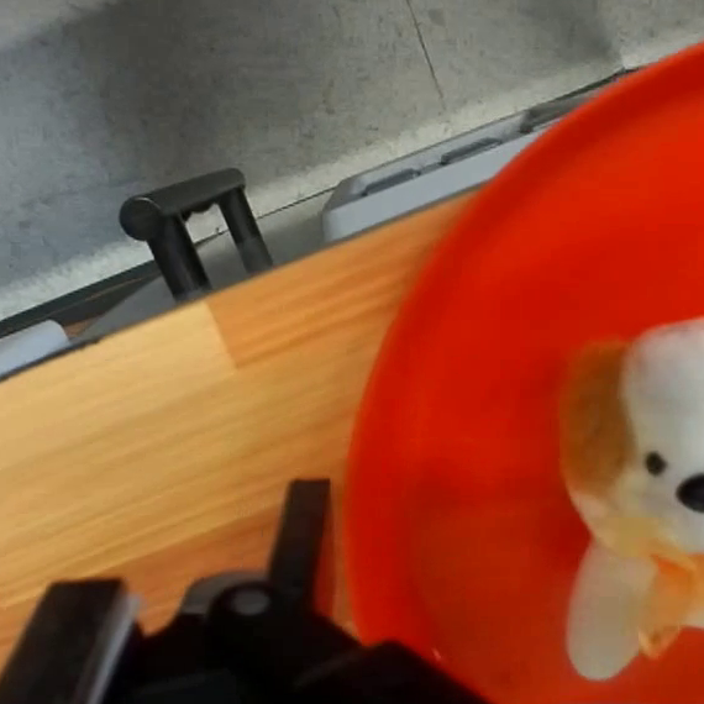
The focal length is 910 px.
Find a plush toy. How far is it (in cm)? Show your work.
Pixel: (698, 406)
Opposite edges: (696, 628), (699, 319)
Size in pixels = √((699 − 696)² + (628 − 319)²) = 309 px
True size ≈ 5.8 cm
Depth = focal length × true size / size in pixels = 910 × 5.8 / 309 = 17.1 cm
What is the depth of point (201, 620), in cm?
11.3
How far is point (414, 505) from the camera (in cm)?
18.3
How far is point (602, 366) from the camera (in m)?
0.169
